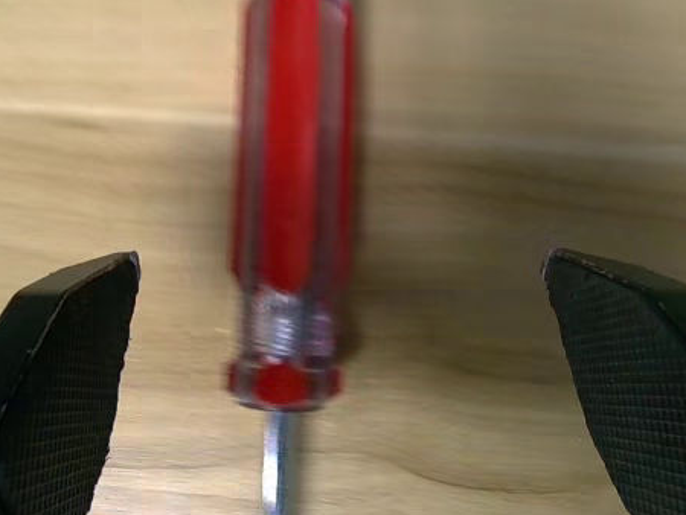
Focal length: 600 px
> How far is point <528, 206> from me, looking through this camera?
around 144 mm
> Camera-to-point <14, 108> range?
around 146 mm
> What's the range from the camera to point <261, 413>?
around 140 mm
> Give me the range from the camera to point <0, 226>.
around 144 mm
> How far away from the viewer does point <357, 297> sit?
around 144 mm
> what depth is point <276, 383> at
around 128 mm
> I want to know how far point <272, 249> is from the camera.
around 131 mm
